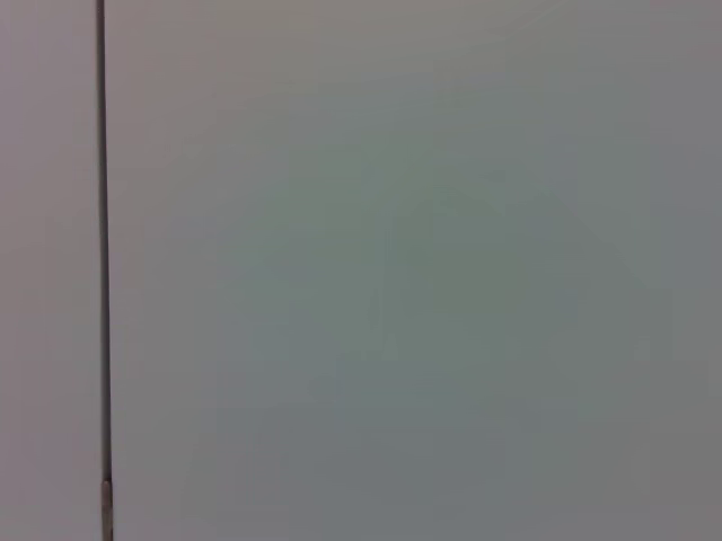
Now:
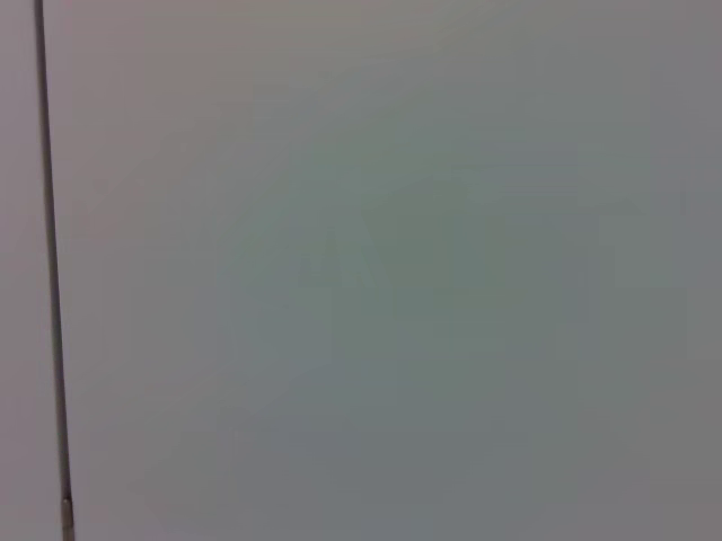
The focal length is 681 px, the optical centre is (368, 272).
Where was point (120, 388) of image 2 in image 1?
[162, 375]
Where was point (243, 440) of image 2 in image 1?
[275, 429]
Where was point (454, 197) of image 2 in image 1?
[485, 205]
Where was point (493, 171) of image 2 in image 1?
[524, 181]
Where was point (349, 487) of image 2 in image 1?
[375, 479]
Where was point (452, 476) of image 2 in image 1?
[475, 473]
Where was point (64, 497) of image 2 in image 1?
[105, 479]
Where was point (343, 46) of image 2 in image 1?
[385, 59]
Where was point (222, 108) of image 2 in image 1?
[269, 114]
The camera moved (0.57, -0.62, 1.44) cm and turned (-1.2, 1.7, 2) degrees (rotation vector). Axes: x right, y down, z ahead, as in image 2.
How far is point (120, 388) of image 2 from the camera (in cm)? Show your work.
Same point in image 1: (162, 375)
Lens distortion: small
Corrected for the turn = (162, 375) rotated by (1.2, -1.7, -2) degrees = (144, 369)
Disparity in x = 144 - 120 = 24 px
Pixels from centre = 144 - 368 = -224 px
Depth = (focal length * move right - pixels from centre * move ahead) / disparity = (681 * 0.57 - (-224) * 1.44) / 24 = (388.17 - (-322.56)) / 24 = 710.73 / 24 = 29.6 cm
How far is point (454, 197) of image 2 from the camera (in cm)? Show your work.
Same point in image 1: (485, 205)
Lens distortion: small
Corrected for the turn = (485, 205) rotated by (1.2, -1.7, -2) degrees = (462, 187)
Disparity in y = 187 - 197 = -10 px
Pixels from centre = 187 - 272 = -85 px
Depth = (focal length * move down - pixels from centre * move ahead) / disparity = (681 * (-0.62) - (-85) * 1.44) / (-10) = (-422.22 - (-122.4)) / (-10) = -299.82 / (-10) = 30.0 cm
